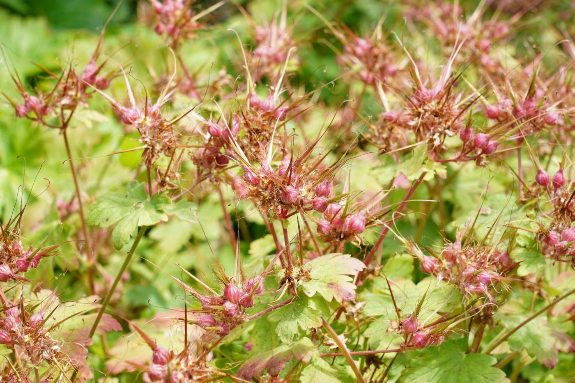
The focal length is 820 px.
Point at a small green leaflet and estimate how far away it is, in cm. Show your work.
Pixel: (452, 366)
Edge pixels: (403, 370), (504, 372)
Apparent size = sqrt((504 - 403)^2 + (372 - 370)^2) = 101 px
Physical size ≈ 5.6 cm
Distance from the camera = focal length * physical size / apparent size = 820 * 5.6 / 101 = 45.5 cm
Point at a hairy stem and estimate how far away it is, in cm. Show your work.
Pixel: (80, 212)
Edge pixels: (64, 128), (93, 290)
Apparent size = sqrt((93 - 64)^2 + (290 - 128)^2) = 165 px
Physical size ≈ 11.3 cm
Distance from the camera = focal length * physical size / apparent size = 820 * 11.3 / 165 = 56.2 cm
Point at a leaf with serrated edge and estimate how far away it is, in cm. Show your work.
Pixel: (332, 277)
Edge pixels: (300, 285), (364, 267)
Apparent size = sqrt((364 - 300)^2 + (285 - 267)^2) = 66 px
Physical size ≈ 3.5 cm
Distance from the camera = focal length * physical size / apparent size = 820 * 3.5 / 66 = 43.5 cm
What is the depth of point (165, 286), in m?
0.677
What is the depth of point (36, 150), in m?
0.747
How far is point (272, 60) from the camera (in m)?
0.591
